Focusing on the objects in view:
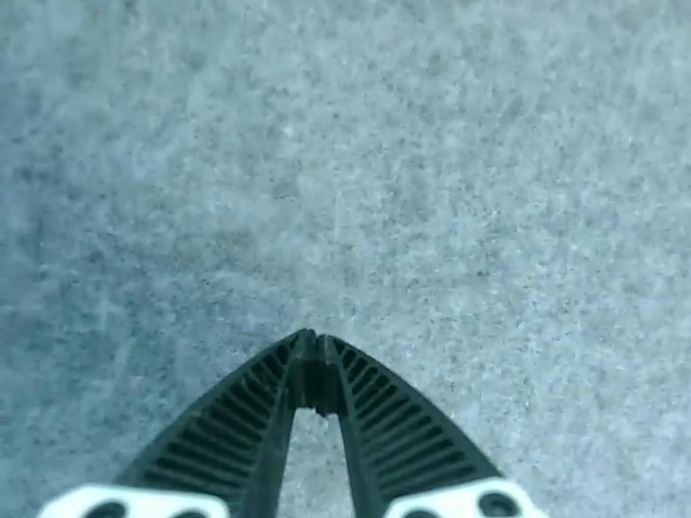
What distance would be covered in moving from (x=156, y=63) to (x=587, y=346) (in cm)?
15.9

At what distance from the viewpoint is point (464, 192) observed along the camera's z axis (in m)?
0.155

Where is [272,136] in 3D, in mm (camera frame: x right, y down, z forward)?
(-26, -38, 148)

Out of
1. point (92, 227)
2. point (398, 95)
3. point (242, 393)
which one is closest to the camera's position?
point (242, 393)

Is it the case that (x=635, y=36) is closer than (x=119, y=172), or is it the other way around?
(x=119, y=172)

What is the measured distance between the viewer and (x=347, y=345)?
117 millimetres

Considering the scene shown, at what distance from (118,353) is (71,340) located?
0.041 ft

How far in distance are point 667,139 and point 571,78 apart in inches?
1.57

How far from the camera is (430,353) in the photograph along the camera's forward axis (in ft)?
0.478

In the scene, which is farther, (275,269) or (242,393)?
(275,269)

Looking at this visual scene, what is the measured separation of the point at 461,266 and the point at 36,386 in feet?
0.406

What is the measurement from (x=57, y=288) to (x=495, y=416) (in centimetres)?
12.9

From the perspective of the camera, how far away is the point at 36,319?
0.132 meters

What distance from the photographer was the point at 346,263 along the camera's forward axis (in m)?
0.146

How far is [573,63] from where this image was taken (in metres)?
0.168

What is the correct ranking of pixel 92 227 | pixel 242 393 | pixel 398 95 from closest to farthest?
pixel 242 393
pixel 92 227
pixel 398 95

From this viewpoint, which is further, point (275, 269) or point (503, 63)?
point (503, 63)

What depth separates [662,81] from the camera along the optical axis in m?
0.172

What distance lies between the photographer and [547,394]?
149mm

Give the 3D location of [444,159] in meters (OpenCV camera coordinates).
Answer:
(0.028, -0.032, 0.156)

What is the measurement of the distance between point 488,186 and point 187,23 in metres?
0.107

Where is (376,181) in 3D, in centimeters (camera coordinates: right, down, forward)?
(0.6, -2.4, 15.2)

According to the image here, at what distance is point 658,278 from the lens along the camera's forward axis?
0.525 feet
